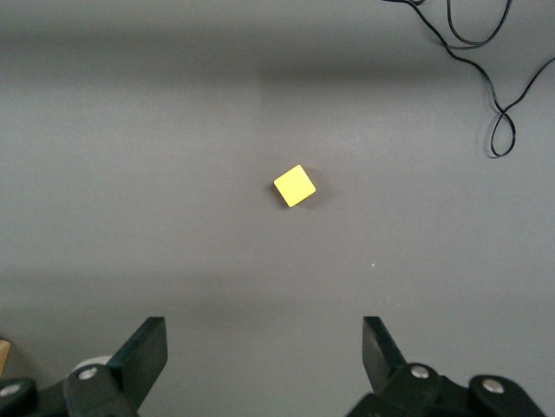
Less than 5 cm from the camera: is that where point (383,354) is? Yes or no?
Answer:
no
Less than 30 cm from the camera: is that where point (403,267) is? Yes or no?
Answer:
no
Less than 35 cm from the camera: is that where point (386,75) is? Yes or no?
Answer:
no
Less than 110 cm from the camera: is that where point (323,382) is? Yes or no?
Answer:
yes
Less than 140 cm from the camera: is that where point (382,124) is? Yes or no?
Answer:
yes
